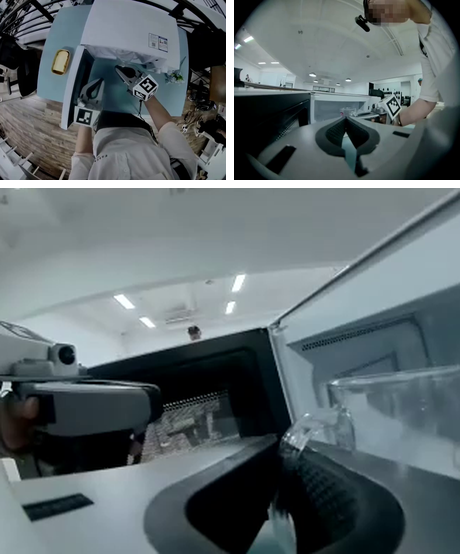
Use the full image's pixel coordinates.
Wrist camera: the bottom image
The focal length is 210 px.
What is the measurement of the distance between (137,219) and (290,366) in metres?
3.137

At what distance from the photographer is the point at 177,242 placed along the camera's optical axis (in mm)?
2411

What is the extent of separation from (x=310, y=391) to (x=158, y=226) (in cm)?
300.5

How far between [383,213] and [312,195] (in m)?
1.499

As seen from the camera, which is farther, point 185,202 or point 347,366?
point 185,202

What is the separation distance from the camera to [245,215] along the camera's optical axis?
241.7 centimetres

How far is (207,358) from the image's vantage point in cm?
23.9

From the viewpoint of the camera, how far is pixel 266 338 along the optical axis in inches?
9.30

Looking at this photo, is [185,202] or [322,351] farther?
[185,202]

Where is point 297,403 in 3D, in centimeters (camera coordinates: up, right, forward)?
(-3.9, 7.6, 24.0)

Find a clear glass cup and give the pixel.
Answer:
(415, 412)

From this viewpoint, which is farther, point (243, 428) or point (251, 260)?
point (251, 260)

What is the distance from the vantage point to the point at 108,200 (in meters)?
2.254

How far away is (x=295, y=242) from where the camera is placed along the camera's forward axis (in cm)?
251.9

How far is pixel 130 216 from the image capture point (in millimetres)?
2330

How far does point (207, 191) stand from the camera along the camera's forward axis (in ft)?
7.670

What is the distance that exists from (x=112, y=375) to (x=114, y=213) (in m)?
3.236

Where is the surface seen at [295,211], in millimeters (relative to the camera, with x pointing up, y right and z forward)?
(2320, 835, 2432)
